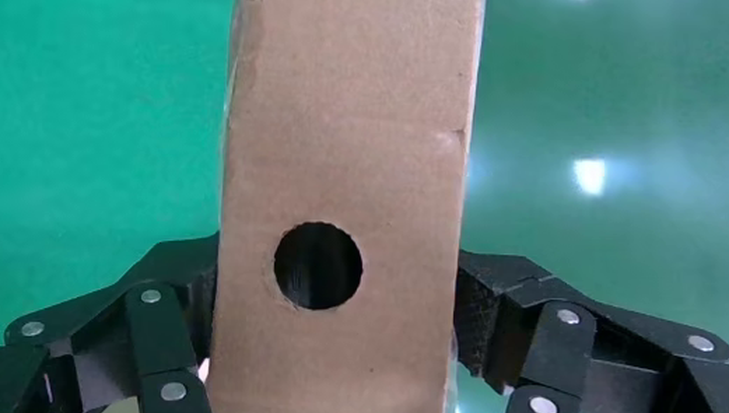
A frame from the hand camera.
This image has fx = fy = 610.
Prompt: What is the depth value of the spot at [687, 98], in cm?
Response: 90.0 cm.

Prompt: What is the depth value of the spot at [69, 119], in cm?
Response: 52.8 cm.

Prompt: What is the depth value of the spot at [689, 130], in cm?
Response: 89.8 cm.

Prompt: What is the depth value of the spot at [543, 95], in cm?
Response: 82.5 cm.

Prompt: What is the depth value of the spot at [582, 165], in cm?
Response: 83.8 cm.

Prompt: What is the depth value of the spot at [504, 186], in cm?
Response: 80.5 cm.

